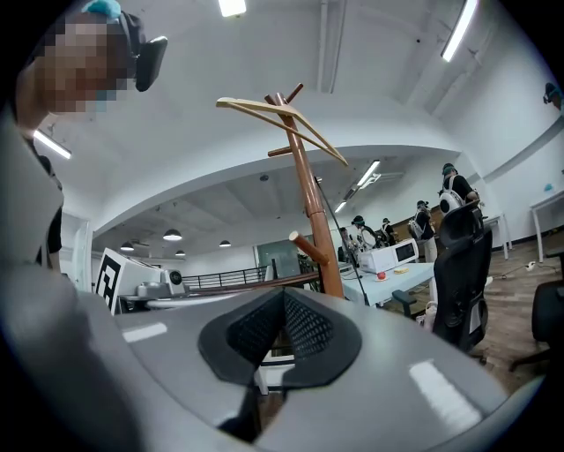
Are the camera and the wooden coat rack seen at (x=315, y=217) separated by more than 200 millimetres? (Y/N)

Y

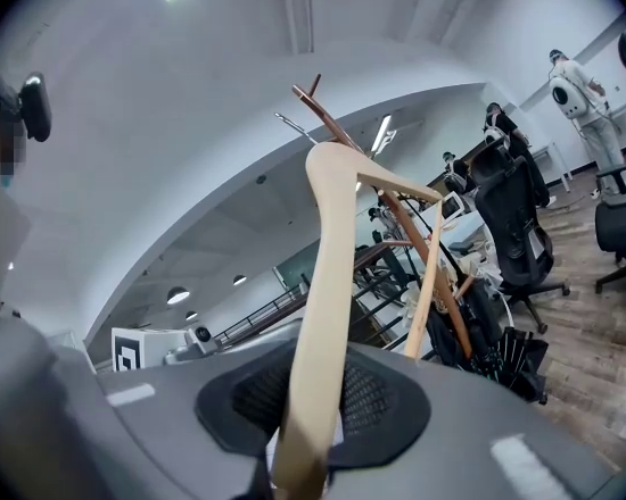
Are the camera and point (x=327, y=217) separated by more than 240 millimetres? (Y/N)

N

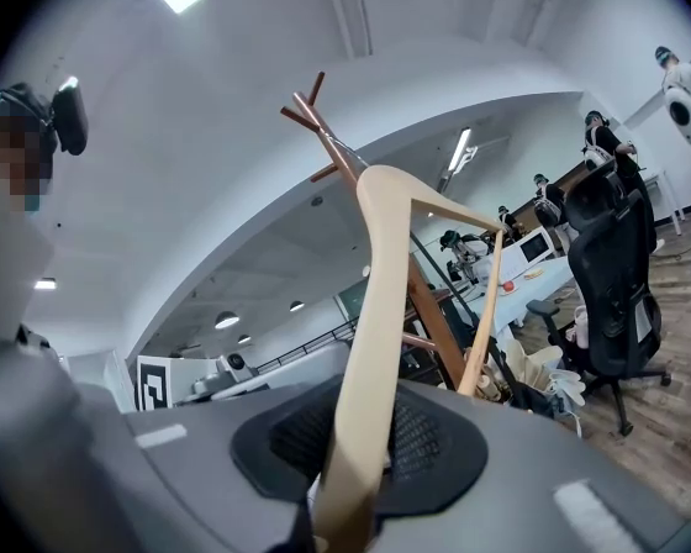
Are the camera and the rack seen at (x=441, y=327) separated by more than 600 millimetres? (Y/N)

N

